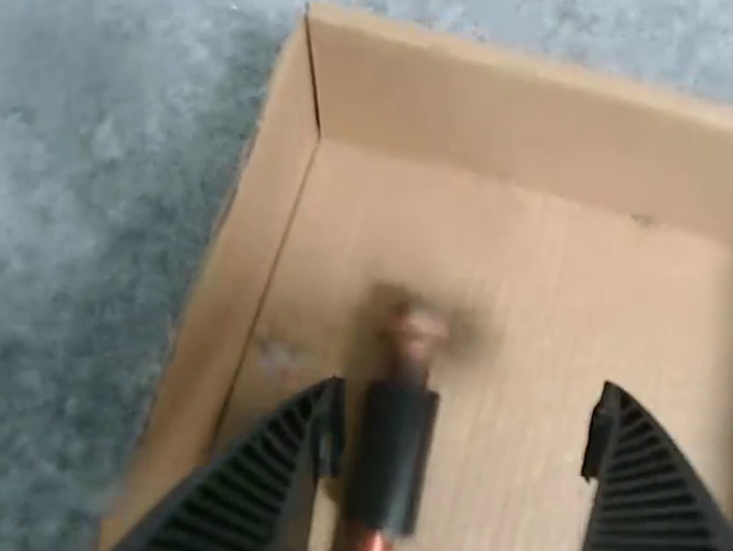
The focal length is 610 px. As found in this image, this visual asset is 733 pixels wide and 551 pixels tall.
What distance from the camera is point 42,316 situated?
0.165 m

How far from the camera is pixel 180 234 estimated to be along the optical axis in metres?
0.171

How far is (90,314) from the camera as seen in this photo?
165mm

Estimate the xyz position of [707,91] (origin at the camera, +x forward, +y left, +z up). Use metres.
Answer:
(0.183, -0.104, 0.056)

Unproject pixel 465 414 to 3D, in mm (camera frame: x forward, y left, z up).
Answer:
(157, -26, -36)

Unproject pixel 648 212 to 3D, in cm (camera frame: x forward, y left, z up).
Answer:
(16.4, -7.7, 1.7)

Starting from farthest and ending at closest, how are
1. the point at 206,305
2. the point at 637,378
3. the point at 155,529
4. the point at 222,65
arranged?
the point at 222,65 > the point at 637,378 > the point at 206,305 > the point at 155,529

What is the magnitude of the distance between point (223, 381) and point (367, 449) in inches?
1.50

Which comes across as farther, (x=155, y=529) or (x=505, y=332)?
(x=505, y=332)

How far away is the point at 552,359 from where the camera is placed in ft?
0.527

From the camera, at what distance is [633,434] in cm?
10.3

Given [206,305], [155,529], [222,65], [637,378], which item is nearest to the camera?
[155,529]

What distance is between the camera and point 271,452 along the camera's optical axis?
10.6cm

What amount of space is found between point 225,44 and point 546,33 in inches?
3.85

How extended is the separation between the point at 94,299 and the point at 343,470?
7.9cm

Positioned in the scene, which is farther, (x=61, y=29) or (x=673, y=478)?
(x=61, y=29)

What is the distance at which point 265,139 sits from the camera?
0.128 m

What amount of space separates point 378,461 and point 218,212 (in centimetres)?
8.1

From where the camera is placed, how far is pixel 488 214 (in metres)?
0.171

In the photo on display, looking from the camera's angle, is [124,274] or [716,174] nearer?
[716,174]

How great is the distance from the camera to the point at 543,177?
16.3 cm

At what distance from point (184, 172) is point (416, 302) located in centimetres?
7.5

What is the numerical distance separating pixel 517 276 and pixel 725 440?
6.8 cm
